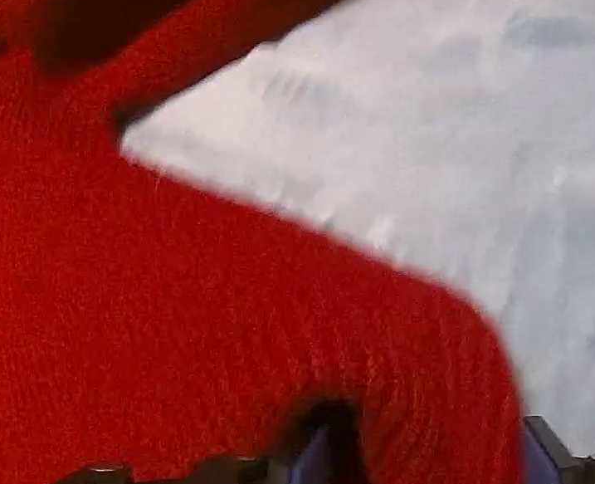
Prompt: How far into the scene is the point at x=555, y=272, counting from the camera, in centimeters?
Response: approx. 17.7 cm

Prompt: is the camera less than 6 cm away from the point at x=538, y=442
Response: no

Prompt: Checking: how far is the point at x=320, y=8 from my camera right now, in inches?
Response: approx. 12.1 in

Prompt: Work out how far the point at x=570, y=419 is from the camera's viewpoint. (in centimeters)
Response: approx. 15.1 cm

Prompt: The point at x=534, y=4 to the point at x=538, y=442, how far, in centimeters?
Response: approx. 21.2 cm

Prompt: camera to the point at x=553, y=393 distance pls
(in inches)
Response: approx. 6.2 in

